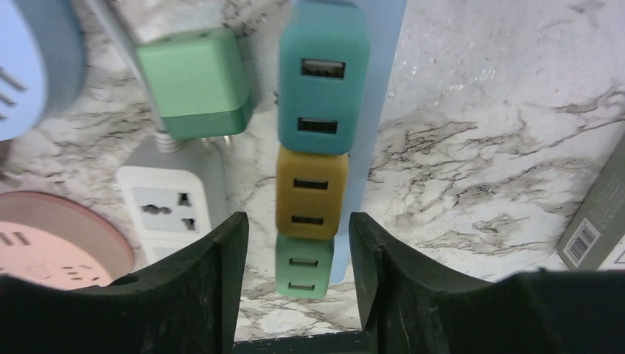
<question>Starting at the gripper's fingertips, how far do you go along each camera axis (x forward, y left, z up) to get to the teal adapter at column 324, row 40? Answer in cm as x, y, z.</question>
<answer>(-6.5, -0.9, 5.5)</answer>
